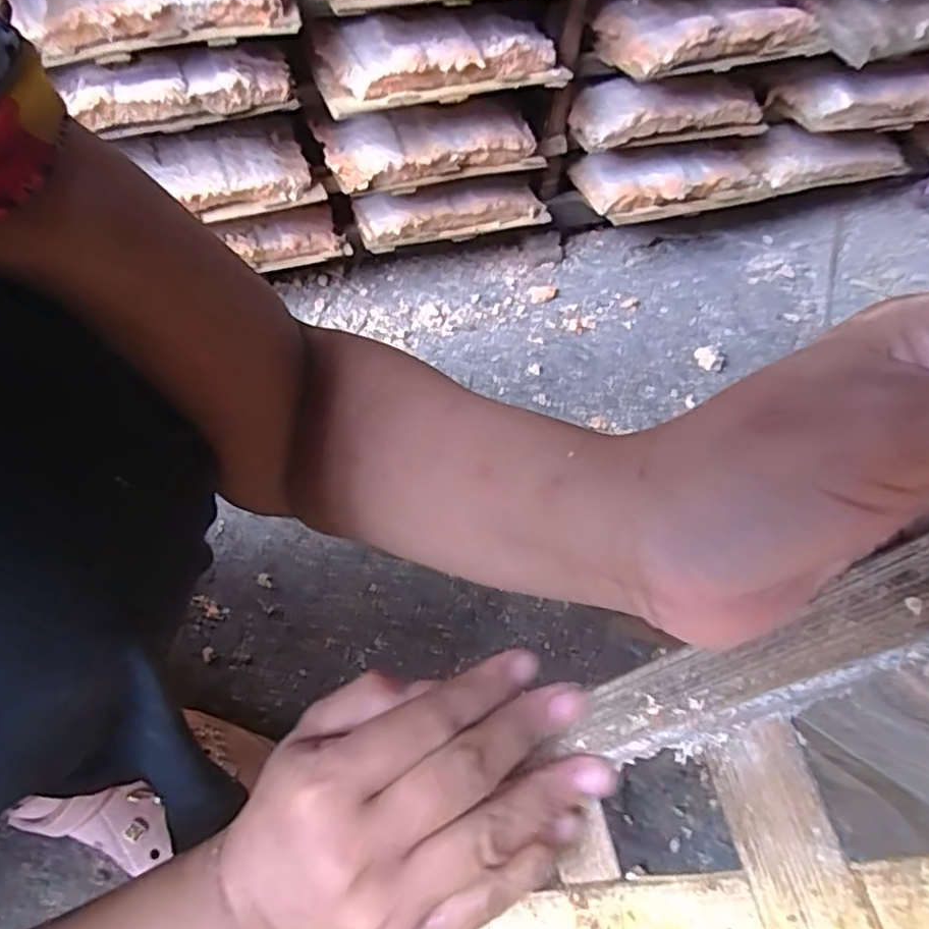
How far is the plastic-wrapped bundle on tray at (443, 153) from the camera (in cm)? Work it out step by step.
Opposite edges: (323, 164), (529, 128)
Physical size ~ 24.7 cm
Size in the image = sqrt((529 - 323)**2 + (164 - 128)**2) = 209 px
Focal length ~ 690 px
Depth = focal length * physical size / size in the image = 690 * 24.7 / 209 = 81.5 cm
